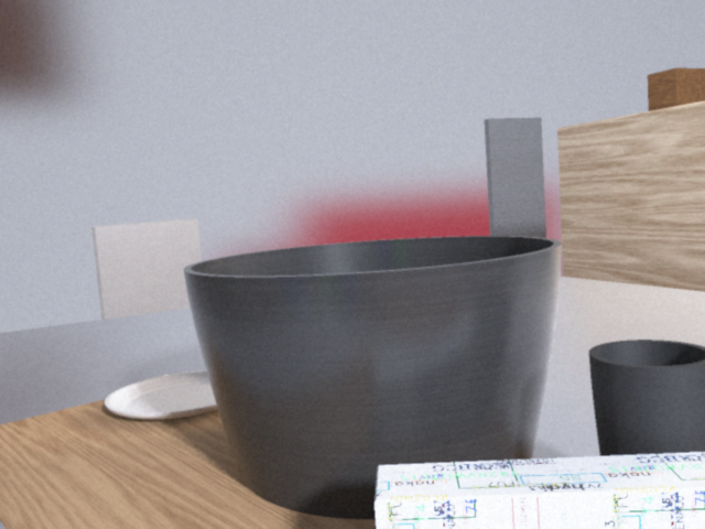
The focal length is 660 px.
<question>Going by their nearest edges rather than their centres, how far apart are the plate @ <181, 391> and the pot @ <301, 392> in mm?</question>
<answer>61 mm</answer>
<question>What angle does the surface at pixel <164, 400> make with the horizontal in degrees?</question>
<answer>0 degrees</answer>
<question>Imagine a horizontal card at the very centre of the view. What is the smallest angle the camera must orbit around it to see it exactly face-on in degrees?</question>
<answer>84 degrees</answer>
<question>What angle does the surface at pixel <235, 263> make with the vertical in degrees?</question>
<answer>4 degrees</answer>
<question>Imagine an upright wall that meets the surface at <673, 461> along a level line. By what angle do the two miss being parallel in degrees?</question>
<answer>90 degrees</answer>
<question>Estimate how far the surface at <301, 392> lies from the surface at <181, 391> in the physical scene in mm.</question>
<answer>328 mm</answer>
